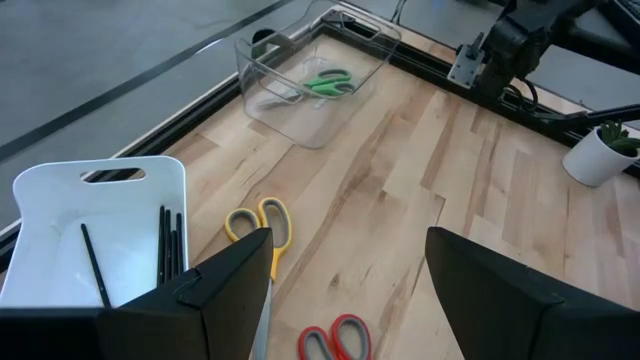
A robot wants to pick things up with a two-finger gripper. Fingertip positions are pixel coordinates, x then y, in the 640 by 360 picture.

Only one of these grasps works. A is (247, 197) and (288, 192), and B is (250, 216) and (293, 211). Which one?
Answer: B

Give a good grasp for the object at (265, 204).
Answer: [[258, 233], [296, 217]]

